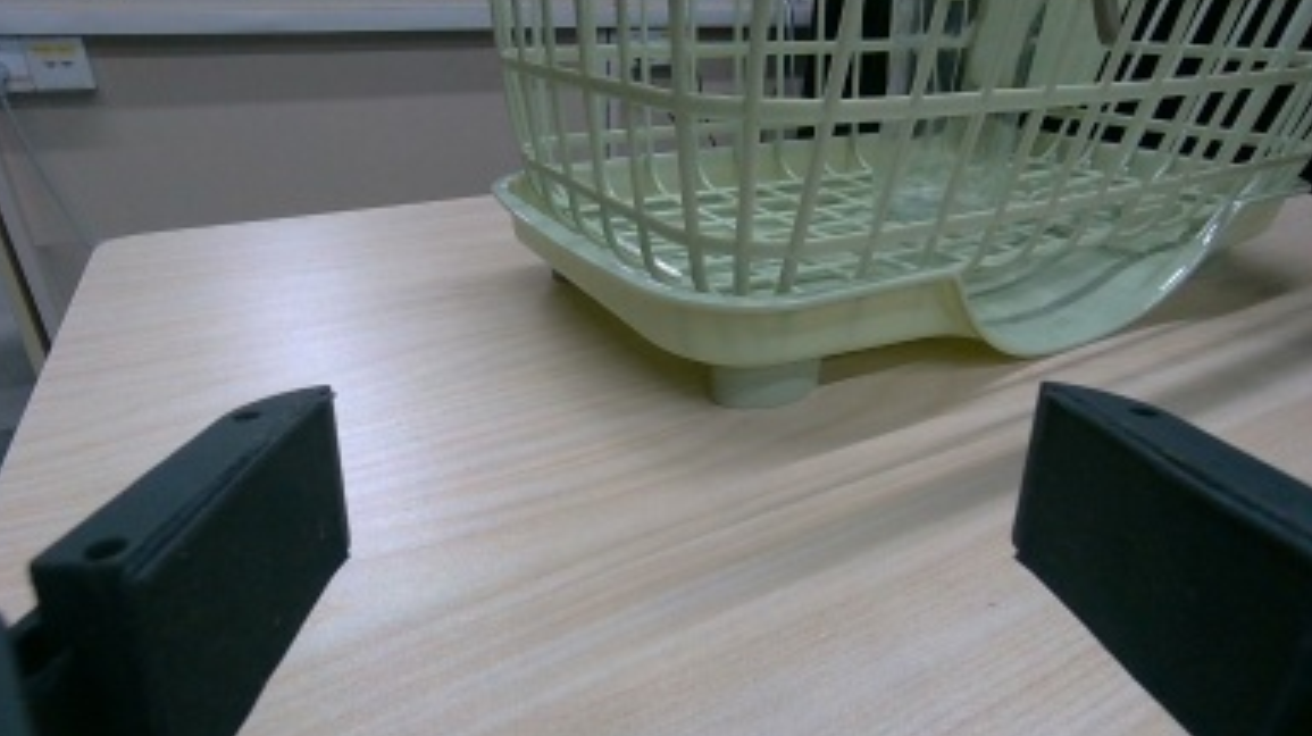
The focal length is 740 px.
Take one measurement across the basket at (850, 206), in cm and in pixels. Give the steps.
Real size ≈ 39.0 cm
Opposite edges: (502, 178), (1296, 178)
Size in pixels = 1296 - 502 = 794 px
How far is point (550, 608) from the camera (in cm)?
17.8
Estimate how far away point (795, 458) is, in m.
0.237
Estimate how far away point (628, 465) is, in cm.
23.2
